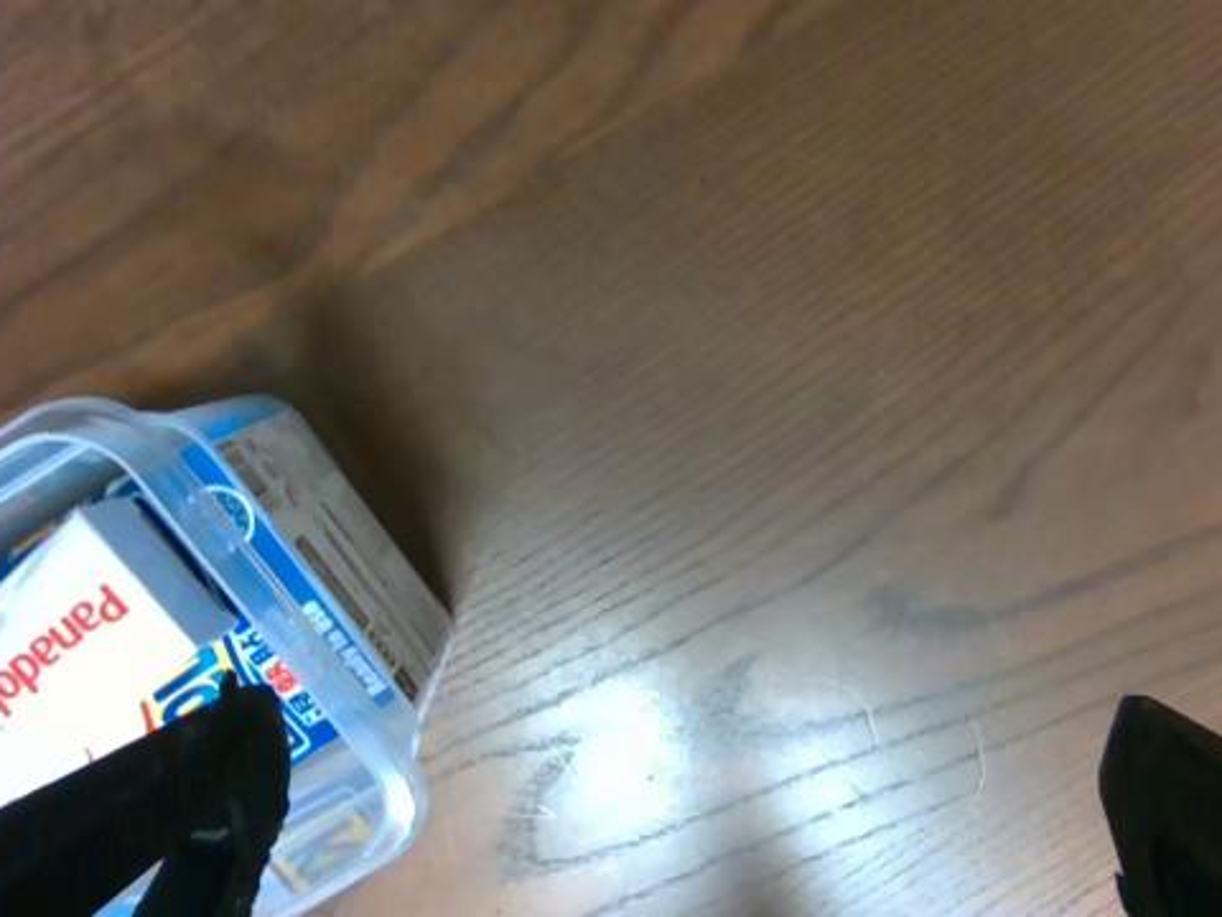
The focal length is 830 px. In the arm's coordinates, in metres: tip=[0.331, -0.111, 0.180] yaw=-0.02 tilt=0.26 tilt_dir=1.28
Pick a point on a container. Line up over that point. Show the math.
Container: at (339, 635)
Going straight down, the gripper lands at: (656, 455)
Error right in the image ≈ -0.085 m
Error up in the image ≈ -0.036 m
Image right, in the arm's axes = (cos(yaw), sin(yaw)) = (cos(-0.02), sin(-0.02)) = (1.000, -0.020)
Image up, in the arm's axes = (-sin(yaw), cos(yaw)) = (0.020, 1.000)
Move = error right · image right + error up · image up = -0.085 · (1.000, -0.020) + (-0.036) · (0.020, 1.000) = (-0.086, -0.034) m
Goal = tip + move = (0.331, -0.111) + (-0.086, -0.034) = (0.245, -0.145) m
Distance to move = √((-0.086)² + (-0.034)²) = 0.092 m
Lined up before moving (within 0.02 m)? 0.092 ≥ 0.02, so no
